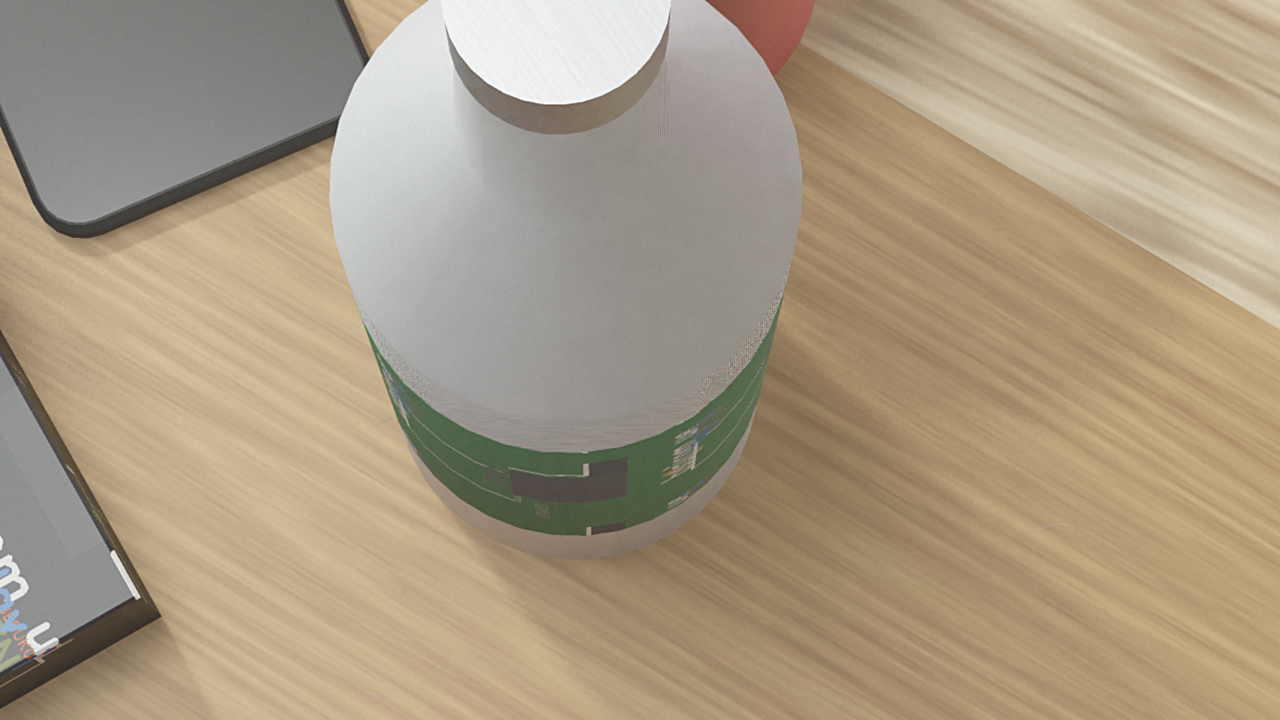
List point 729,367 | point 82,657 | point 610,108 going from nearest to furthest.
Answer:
point 610,108
point 729,367
point 82,657

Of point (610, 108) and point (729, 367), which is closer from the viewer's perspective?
point (610, 108)

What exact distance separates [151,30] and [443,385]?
0.218 m

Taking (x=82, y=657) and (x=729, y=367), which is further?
(x=82, y=657)

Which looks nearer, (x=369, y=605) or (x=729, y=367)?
(x=729, y=367)

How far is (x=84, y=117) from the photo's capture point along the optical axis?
782 mm

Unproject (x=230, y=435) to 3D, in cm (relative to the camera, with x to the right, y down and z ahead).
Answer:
(-8.6, 1.6, 77.9)

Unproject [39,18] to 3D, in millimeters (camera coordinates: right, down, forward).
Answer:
(-126, -72, 786)

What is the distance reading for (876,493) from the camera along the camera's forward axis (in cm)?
77.8

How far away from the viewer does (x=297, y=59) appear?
785 mm

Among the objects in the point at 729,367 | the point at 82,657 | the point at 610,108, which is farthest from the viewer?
the point at 82,657

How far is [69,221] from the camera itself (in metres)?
0.779

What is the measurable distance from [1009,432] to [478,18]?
0.318m

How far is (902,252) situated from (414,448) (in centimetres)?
12.1

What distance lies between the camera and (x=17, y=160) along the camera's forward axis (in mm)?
782

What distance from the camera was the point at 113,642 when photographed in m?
0.769

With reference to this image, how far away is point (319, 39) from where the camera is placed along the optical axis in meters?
0.786

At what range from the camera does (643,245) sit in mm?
558

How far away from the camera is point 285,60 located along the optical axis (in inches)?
30.90

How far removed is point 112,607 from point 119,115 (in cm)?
11.1

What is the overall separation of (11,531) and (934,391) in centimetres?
19.3

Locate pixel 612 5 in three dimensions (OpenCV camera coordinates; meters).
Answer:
(-0.004, -0.046, 0.485)

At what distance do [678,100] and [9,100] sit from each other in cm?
26.9
